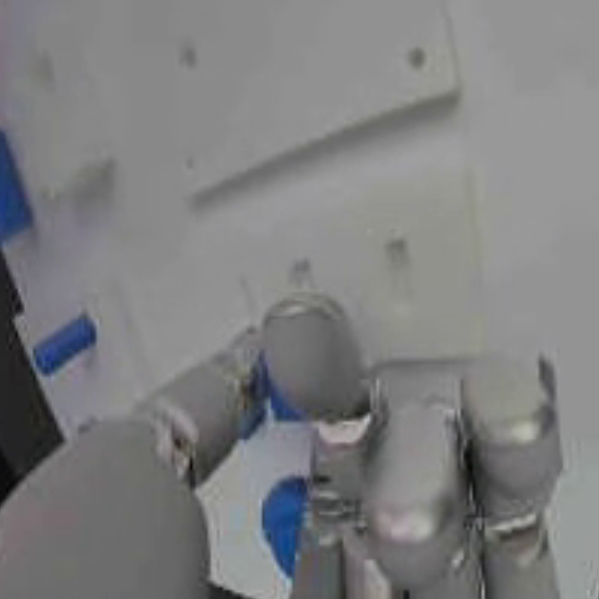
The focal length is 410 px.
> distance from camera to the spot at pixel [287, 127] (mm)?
135
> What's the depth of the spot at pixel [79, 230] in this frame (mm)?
218
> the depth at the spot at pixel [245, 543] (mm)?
242
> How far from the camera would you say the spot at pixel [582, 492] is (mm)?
126
